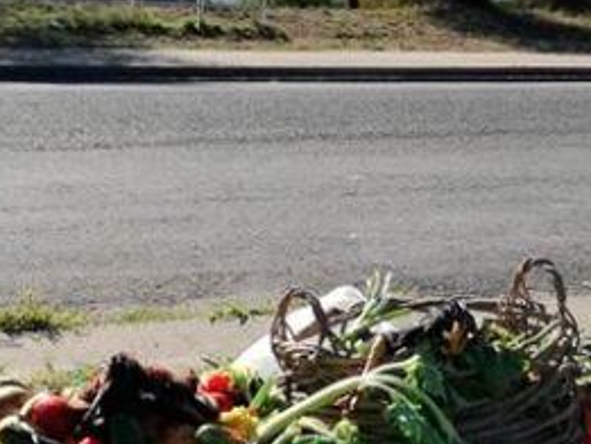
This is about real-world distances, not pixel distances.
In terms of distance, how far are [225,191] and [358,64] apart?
28.1 feet

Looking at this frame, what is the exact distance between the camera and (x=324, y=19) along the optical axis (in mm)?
21481

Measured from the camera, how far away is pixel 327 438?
3.51 meters

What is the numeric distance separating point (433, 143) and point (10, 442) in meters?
8.09

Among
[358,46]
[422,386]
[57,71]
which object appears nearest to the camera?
[422,386]

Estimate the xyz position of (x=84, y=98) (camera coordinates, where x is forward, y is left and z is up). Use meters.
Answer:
(13.33, 1.66, 0.97)

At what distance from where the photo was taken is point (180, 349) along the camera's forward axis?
17.7ft

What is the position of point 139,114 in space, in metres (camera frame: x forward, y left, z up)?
(12.40, 1.15, 0.79)

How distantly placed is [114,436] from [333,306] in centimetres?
85

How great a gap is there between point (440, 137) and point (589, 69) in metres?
6.79

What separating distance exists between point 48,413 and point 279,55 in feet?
48.2

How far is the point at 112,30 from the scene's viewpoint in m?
19.6

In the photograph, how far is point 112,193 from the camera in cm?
882

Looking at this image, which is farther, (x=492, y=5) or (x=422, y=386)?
(x=492, y=5)

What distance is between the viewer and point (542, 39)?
2169cm

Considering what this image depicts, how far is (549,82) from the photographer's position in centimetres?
1712

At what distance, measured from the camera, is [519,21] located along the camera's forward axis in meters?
22.8

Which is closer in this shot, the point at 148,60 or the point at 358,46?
the point at 148,60

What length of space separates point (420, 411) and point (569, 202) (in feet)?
18.9

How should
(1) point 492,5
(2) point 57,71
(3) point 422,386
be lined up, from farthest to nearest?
(1) point 492,5 → (2) point 57,71 → (3) point 422,386

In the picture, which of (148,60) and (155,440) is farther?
(148,60)

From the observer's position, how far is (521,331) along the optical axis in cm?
401

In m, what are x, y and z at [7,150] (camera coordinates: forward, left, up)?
(10.30, 1.75, 0.43)
